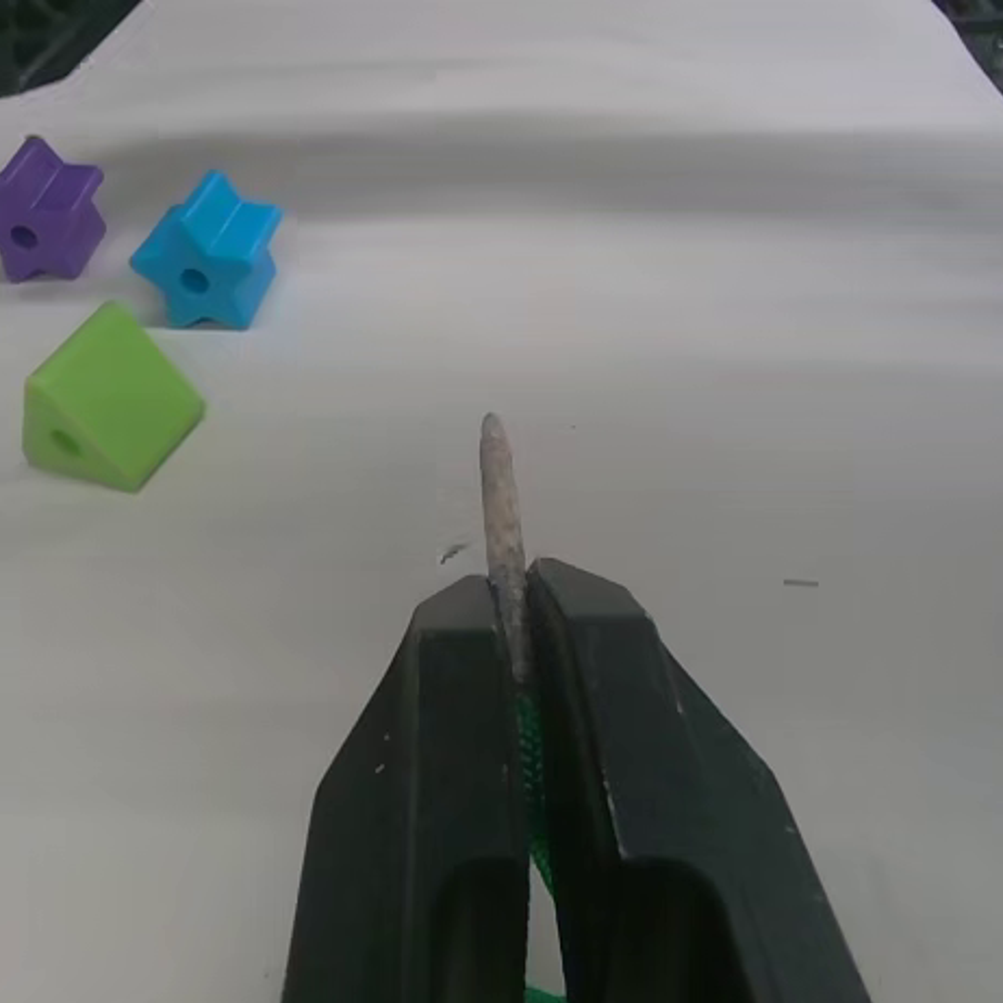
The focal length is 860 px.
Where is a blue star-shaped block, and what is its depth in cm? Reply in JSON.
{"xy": [202, 248], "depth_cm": 21.2}
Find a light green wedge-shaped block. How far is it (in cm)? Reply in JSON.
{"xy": [107, 396], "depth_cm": 18.5}
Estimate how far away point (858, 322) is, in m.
0.21
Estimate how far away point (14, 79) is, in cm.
21.1
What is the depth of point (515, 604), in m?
0.09
